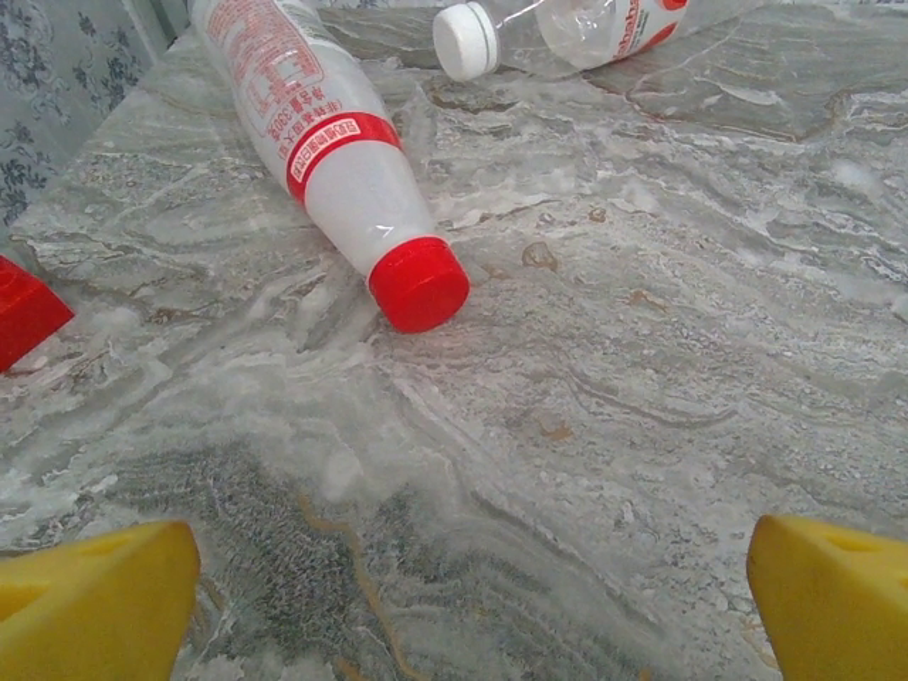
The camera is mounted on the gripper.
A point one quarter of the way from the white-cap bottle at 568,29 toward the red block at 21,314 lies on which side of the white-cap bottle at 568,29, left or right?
left
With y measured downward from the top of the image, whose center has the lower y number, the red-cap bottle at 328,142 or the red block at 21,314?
the red-cap bottle
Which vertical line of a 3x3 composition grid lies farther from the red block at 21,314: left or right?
right
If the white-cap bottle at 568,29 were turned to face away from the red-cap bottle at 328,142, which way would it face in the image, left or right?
right
